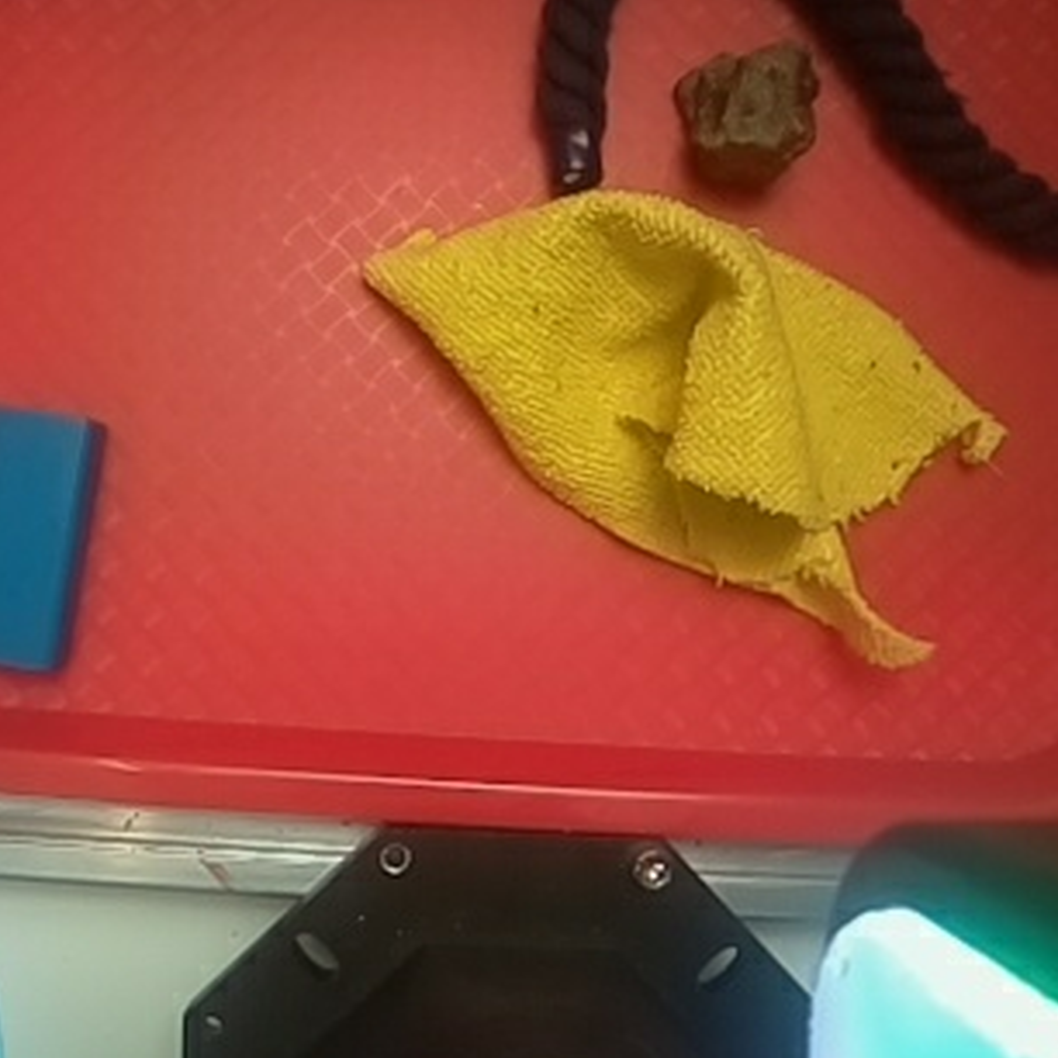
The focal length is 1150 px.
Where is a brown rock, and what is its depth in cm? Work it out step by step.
Location: (745, 108)
Edges: (737, 53), (768, 184)
Span in pixels = √((768 − 737)² + (184 − 53)²) = 135 px
Actual span ≈ 3.2 cm
Distance from the camera = focal length × actual span ÷ span in pixels = 1150 × 3.2 ÷ 135 = 27.3 cm
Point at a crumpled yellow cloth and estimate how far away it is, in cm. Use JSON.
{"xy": [703, 402], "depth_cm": 25.6}
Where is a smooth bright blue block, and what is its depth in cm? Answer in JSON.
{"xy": [19, 534], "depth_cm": 27.0}
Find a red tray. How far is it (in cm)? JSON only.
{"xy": [357, 755], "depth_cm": 27.2}
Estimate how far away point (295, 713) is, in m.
0.28
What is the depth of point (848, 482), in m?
0.28
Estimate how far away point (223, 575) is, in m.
0.28
